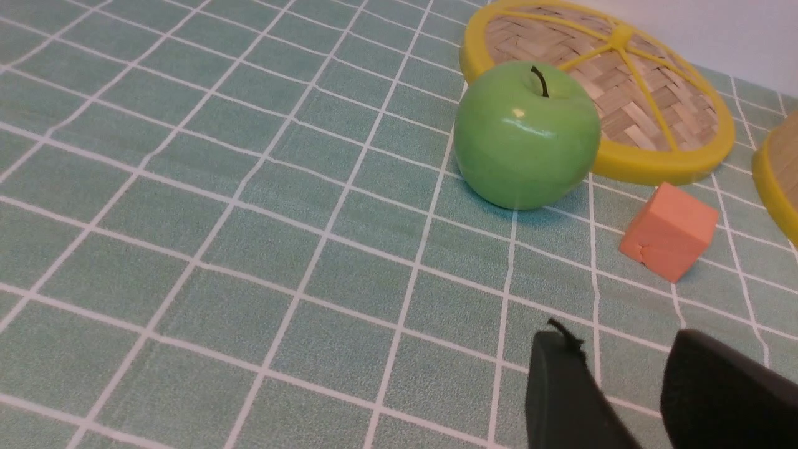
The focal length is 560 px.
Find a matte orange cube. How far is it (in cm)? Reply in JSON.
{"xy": [666, 241], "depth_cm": 31.0}
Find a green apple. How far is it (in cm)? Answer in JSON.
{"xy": [527, 122], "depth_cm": 28.4}
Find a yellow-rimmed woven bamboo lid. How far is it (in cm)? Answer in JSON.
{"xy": [663, 111], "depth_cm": 40.3}
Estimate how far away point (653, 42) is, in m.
0.48
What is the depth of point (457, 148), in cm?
31.6
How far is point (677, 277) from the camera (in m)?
0.32
